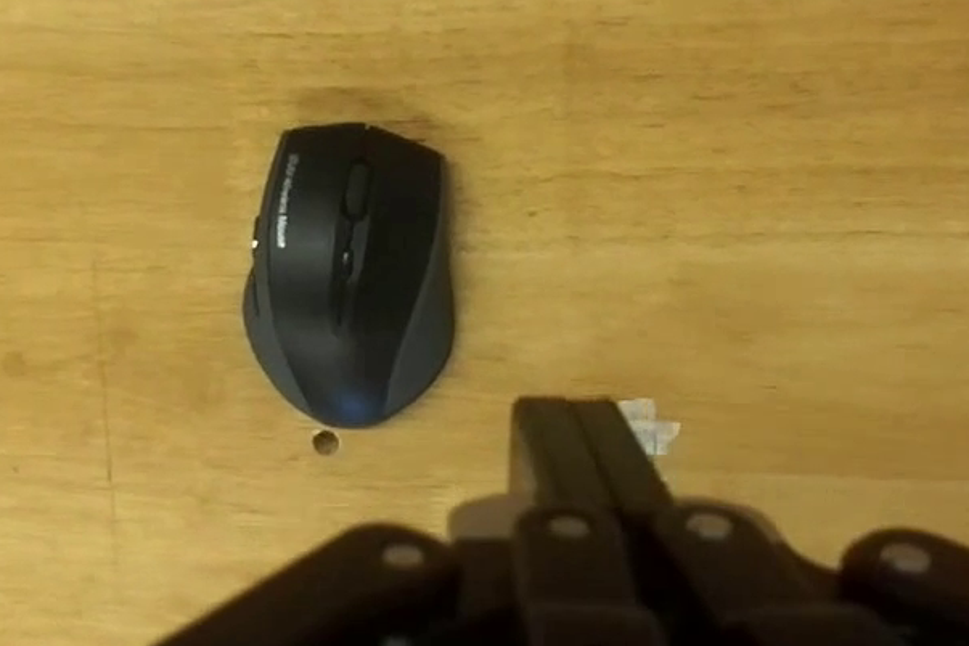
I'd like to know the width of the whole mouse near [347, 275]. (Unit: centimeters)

Probably around 6.7 centimeters.

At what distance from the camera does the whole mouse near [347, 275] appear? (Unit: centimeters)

I'd estimate 37.0 centimeters.

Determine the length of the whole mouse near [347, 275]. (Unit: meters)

Best guess, 0.102 meters.

